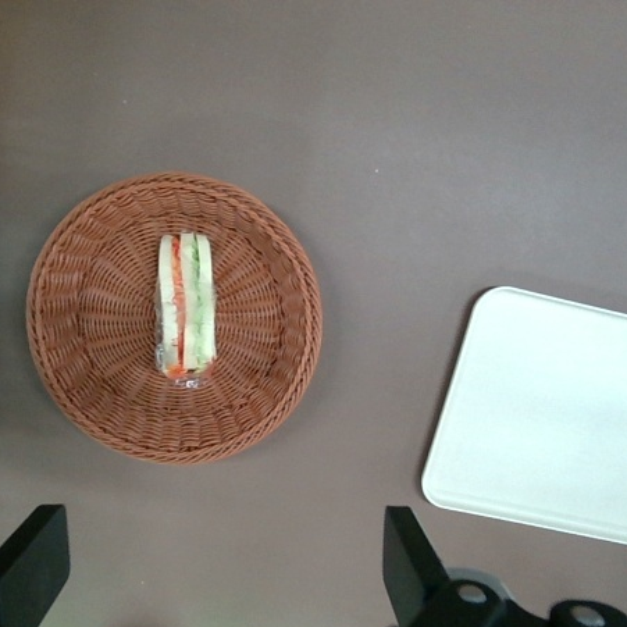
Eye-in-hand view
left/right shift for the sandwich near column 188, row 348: left: 6.7cm
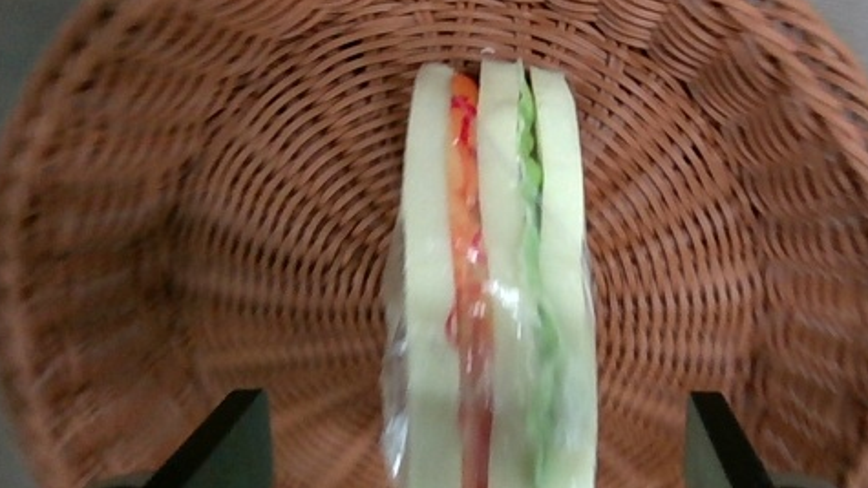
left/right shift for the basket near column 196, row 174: left: 11.0cm
